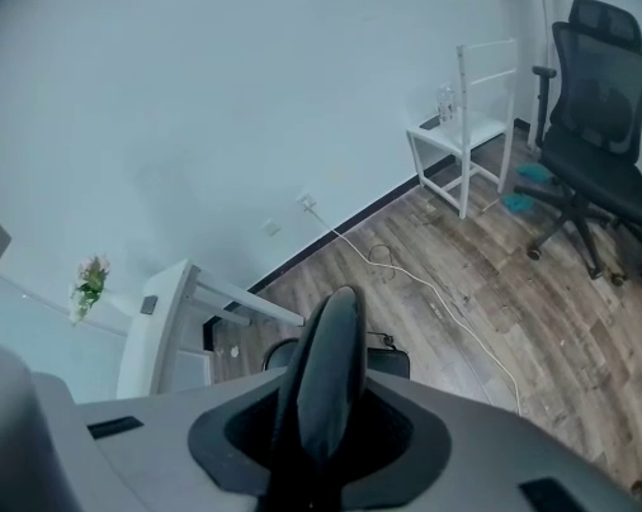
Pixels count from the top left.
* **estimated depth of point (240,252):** 115.9 centimeters
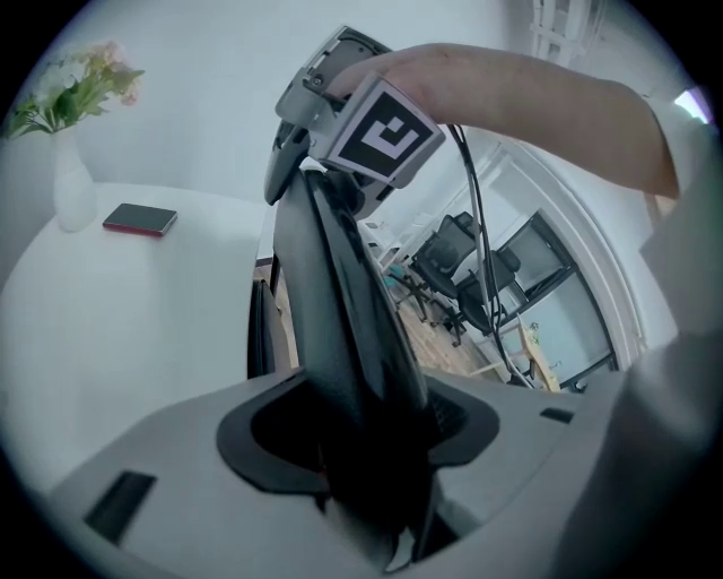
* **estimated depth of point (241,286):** 24.5 centimeters
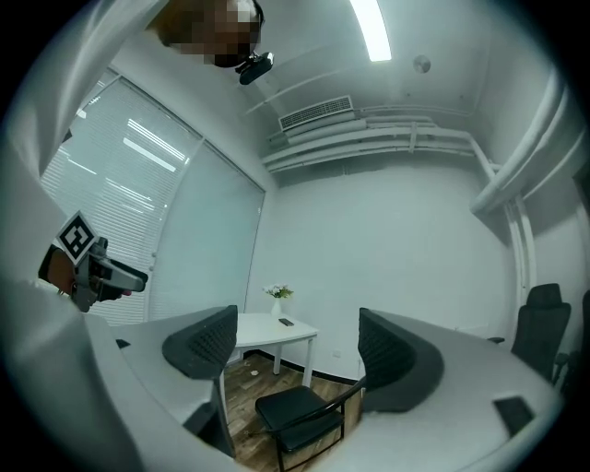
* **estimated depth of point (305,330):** 104.0 centimeters
